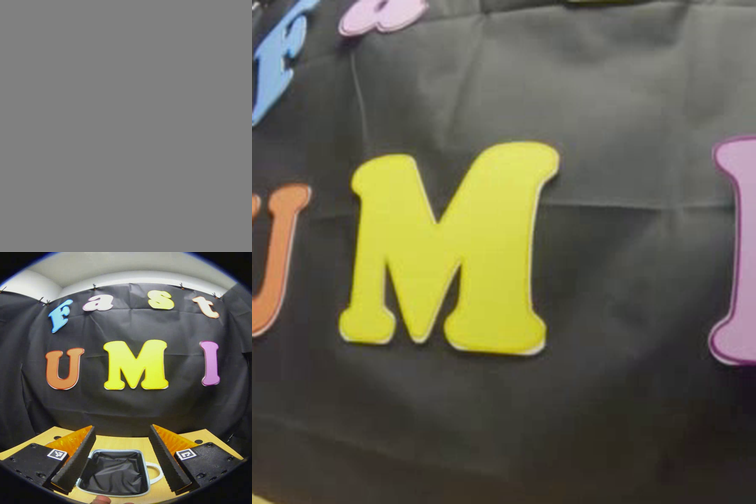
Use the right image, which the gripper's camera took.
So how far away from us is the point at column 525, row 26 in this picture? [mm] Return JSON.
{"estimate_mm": 823}
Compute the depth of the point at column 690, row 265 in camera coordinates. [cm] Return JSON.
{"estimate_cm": 67.2}
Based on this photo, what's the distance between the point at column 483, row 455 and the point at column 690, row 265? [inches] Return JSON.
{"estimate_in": 16.2}
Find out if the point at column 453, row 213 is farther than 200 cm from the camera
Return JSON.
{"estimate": false}
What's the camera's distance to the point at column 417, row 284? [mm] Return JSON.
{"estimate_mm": 806}
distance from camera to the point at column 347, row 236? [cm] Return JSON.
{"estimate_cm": 86.3}
